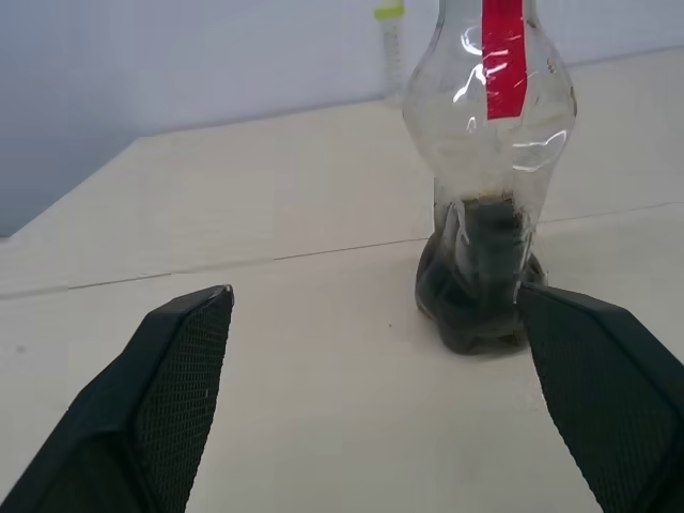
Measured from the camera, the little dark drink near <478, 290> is 18.8 centimetres away.
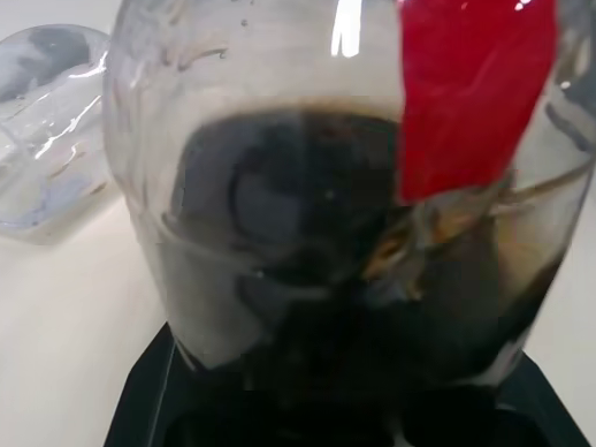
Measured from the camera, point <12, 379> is 13.3 centimetres away.
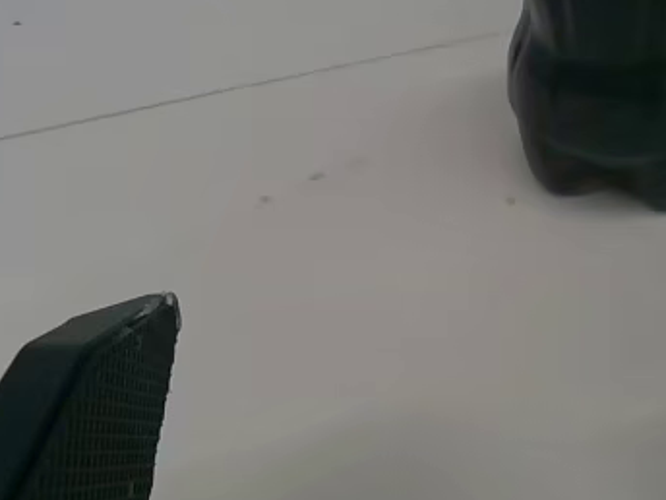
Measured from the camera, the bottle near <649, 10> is 15.6 centimetres away.
